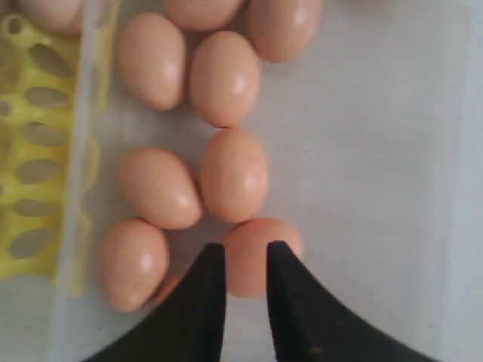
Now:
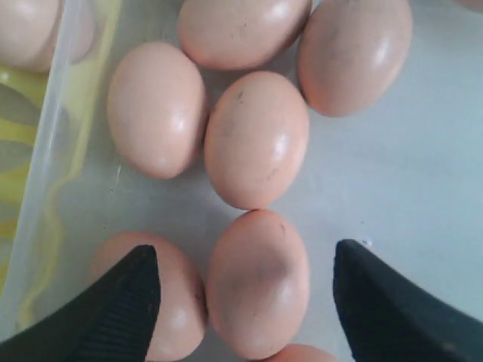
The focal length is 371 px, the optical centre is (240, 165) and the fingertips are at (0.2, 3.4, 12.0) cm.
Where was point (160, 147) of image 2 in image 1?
[158, 87]
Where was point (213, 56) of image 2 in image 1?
[190, 22]
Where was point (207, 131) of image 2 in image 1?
[189, 76]
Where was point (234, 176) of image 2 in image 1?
[210, 102]
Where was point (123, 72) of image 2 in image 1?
[128, 34]
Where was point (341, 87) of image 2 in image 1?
[276, 41]
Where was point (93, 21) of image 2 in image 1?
out of view
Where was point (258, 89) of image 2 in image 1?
[222, 43]
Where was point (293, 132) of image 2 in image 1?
[247, 71]
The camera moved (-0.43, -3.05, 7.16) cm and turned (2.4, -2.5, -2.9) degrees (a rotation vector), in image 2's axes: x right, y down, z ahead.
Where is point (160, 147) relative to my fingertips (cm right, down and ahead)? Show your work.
Match in image 1: (158, 87)
Lens distortion: small
Corrected for the turn = (158, 87) rotated by (-2.4, 2.5, 2.9) degrees = (179, 100)
Shift in y = 100 - 147 = -47 px
Pixels from centre = 100 - 165 = -65 px
Depth = (focal length × move down - pixels from centre × move ahead) / shift = (371 × (-3.05) - (-65) × 7.16) / (-47) = (-1131.55 - (-465.4)) / (-47) = -666.15 / (-47) = 14.2 cm
Right of the camera = (x - centre x) × depth / focal length = (160 - 240) × 14.2 / 371 = -3.1 cm
Down from the camera = (y - centre y) × depth / focal length = (147 - 165) × 14.2 / 371 = -0.7 cm
From the fingertips = (right, down, depth) - fingertips = (-3.1, -0.7, 14.2) - (0.2, 3.4, 12.0) = (-3.3, -4.1, 2.2) cm
Would the fingertips close on that exact spot? no
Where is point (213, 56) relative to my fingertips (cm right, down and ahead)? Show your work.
Match in image 1: (190, 22)
Lens distortion: small, but there's too little parallax to triangulate reliably
Depth ≈ 14.4 cm
Right of the camera = (x - centre x) × depth / focal length = (213 - 240) × 14.4 / 371 = -1.0 cm
Down from the camera = (y - centre y) × depth / focal length = (56 - 165) × 14.4 / 371 = -4.2 cm
From the fingertips = (right, down, depth) - fingertips = (-1.0, -4.2, 14.4) - (0.2, 3.4, 12.0) = (-1.2, -7.6, 2.4) cm
Would the fingertips close on that exact spot? no
